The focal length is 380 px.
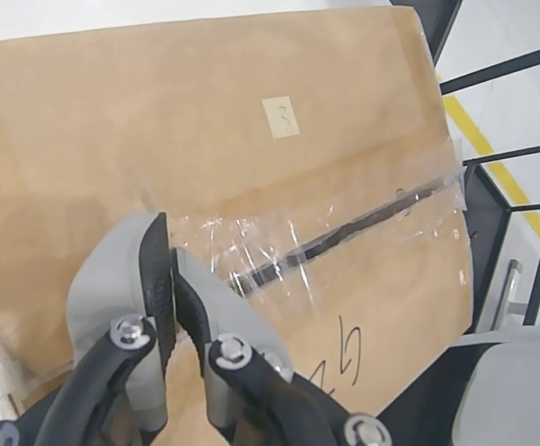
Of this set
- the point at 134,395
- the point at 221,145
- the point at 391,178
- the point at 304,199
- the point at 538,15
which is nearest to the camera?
the point at 134,395

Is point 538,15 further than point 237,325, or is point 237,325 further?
point 538,15

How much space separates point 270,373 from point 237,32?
162 millimetres

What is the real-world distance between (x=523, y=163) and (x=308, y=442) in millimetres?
2403

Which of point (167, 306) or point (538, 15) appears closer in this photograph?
point (167, 306)

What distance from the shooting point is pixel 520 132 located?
2.137 m

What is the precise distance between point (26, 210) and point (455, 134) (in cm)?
191.6

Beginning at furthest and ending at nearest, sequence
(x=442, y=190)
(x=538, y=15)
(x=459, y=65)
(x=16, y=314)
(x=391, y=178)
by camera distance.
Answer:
(x=538, y=15)
(x=459, y=65)
(x=442, y=190)
(x=391, y=178)
(x=16, y=314)

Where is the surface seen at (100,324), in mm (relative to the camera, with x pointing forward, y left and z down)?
(93, 45, 27)

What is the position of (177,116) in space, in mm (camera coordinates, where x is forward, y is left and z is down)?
(158, 39, -45)

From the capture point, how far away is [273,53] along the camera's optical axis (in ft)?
0.646

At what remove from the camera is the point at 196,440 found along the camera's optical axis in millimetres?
151

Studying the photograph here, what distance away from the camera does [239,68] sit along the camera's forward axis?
18.2 centimetres

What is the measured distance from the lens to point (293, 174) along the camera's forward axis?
198mm

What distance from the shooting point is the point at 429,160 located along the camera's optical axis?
284 millimetres

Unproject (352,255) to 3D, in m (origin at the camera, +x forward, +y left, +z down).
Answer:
(0.225, -0.046, 0.019)

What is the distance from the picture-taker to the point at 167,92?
157mm

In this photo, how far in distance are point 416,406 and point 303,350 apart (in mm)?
458

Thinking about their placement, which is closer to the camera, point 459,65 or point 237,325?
point 237,325

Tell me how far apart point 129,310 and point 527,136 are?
252.7cm

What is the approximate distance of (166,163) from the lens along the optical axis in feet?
0.500

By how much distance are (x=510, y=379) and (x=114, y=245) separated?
47.8cm

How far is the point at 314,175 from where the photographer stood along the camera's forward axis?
20.8 cm
